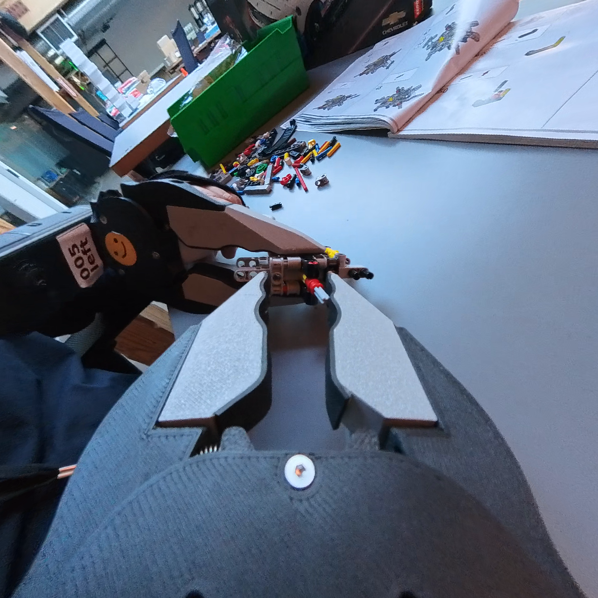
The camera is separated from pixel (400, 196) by 0.228m.
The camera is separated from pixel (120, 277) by 0.195m.
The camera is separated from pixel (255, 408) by 0.071m.
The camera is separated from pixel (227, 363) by 0.078m.
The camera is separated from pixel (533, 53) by 0.236m.
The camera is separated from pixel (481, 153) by 0.210m.
